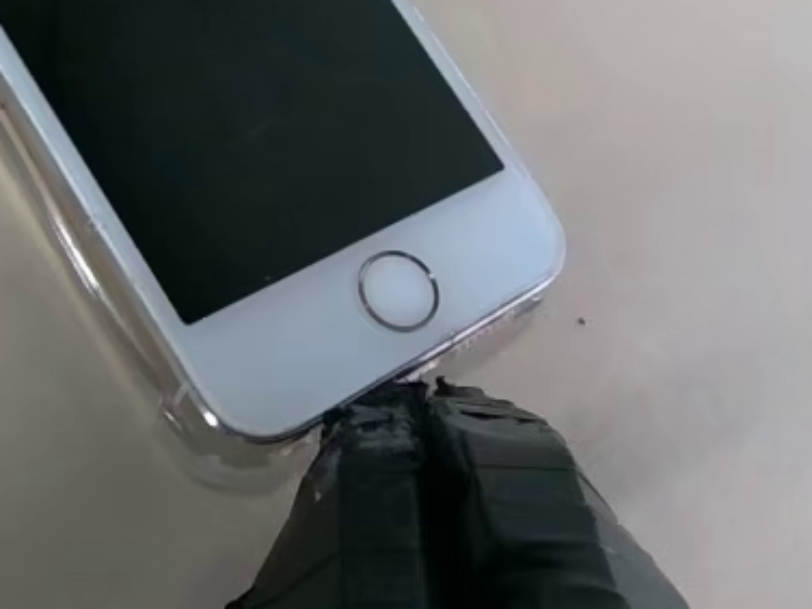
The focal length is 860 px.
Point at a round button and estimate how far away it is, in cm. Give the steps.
Pixel: (400, 296)
Edge pixels: (374, 255), (422, 327)
Span in pixels = √((422 − 374)² + (327 − 255)²) = 87 px
Real span ≈ 1.0 cm
Depth = focal length × real span / span in pixels = 860 × 1.0 / 87 = 9.9 cm
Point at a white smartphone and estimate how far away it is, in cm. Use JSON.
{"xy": [309, 201], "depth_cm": 10.2}
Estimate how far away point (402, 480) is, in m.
0.074
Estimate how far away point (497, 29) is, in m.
0.137
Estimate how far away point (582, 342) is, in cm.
12.6
